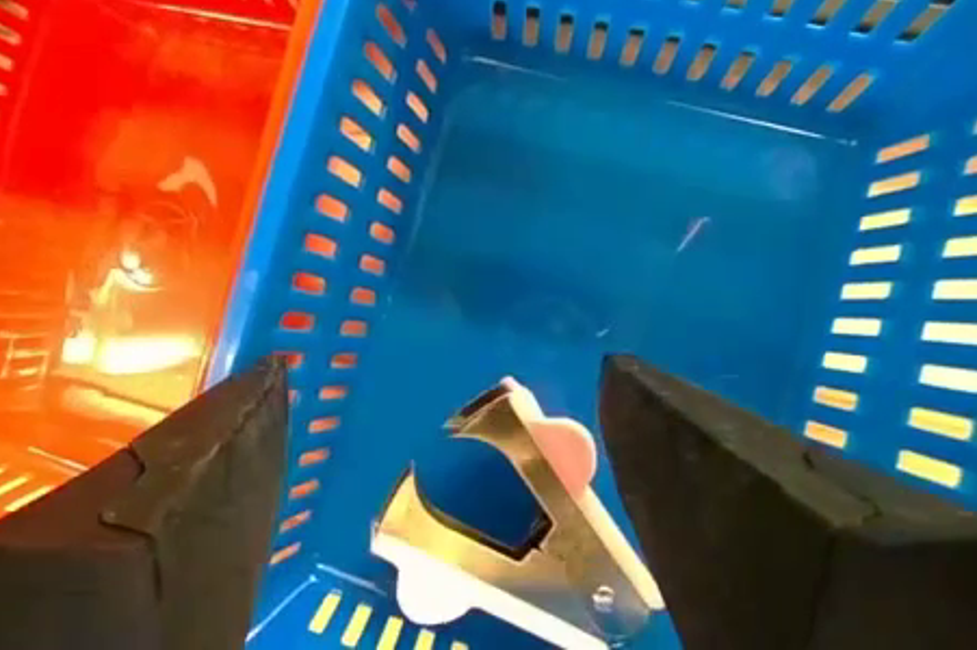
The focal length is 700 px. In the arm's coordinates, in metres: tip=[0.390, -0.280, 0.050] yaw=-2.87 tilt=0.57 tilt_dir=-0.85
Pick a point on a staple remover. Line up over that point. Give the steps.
Staple remover: at (566, 547)
Where the gripper would land: (494, 374)
Offset right in the image ≈ 0.014 m
Offset up in the image ≈ -0.032 m
Image right, in the arm's axes = (cos(yaw), sin(yaw)) = (cos(-2.87), sin(-2.87)) = (-0.963, -0.268)
Image up, in the arm's axes = (-sin(yaw), cos(yaw)) = (0.268, -0.963)
Move = offset right × image right + offset up × image up = 0.014 × (-0.963, -0.268) + (-0.032) × (0.268, -0.963) = (-0.022, 0.027) m
New position = tip + move = (0.390, -0.280) + (-0.022, 0.027) = (0.368, -0.253) m
Length of the move = √((-0.022)² + 0.027²) = 0.035 m
Already lined up (within 0.02 m)? 0.035 ≥ 0.02, so no
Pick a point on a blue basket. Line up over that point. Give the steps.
Blue basket: at (895, 196)
Where the gripper would land: (494, 374)
Offset right in the image ≈ 0.077 m
Offset up in the image ≈ 0.034 m
Image right, in the arm's axes = (cos(yaw), sin(yaw)) = (cos(-2.87), sin(-2.87)) = (-0.963, -0.268)
Image up, in the arm's axes = (-sin(yaw), cos(yaw)) = (0.268, -0.963)
Move = offset right × image right + offset up × image up = 0.077 × (-0.963, -0.268) + 0.034 × (0.268, -0.963) = (-0.065, -0.053) m
New position = tip + move = (0.390, -0.280) + (-0.065, -0.053) = (0.325, -0.333) m
Length of the move = √((-0.065)² + (-0.053)²) = 0.084 m
Already lined up (within 0.02 m)? 0.084 ≥ 0.02, so no
